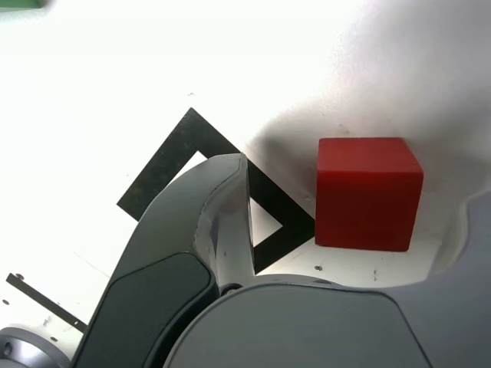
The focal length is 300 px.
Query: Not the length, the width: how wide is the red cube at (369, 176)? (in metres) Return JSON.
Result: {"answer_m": 0.04}
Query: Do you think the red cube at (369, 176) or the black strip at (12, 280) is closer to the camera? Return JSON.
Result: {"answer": "red cube"}
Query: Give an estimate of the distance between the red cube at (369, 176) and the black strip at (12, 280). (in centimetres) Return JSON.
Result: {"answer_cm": 35}
